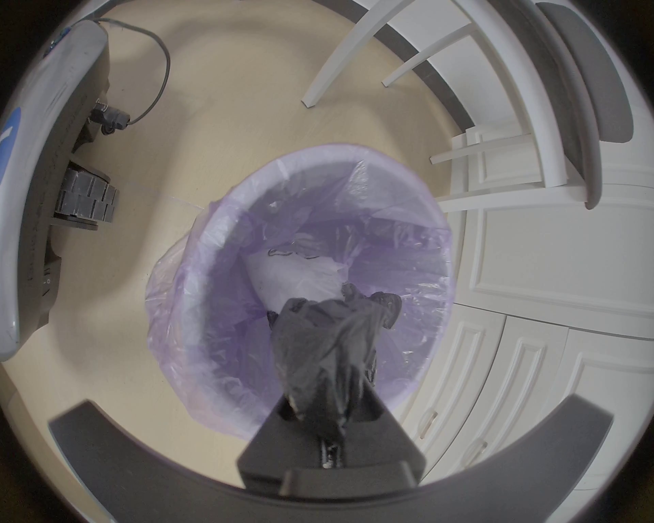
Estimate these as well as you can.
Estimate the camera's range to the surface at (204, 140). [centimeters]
23.4 cm
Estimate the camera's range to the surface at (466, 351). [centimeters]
40.4 cm
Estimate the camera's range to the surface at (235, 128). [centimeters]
25.8 cm
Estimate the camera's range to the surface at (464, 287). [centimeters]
47.8 cm
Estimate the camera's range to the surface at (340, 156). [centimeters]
9.3 cm
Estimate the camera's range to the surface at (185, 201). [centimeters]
23.4 cm
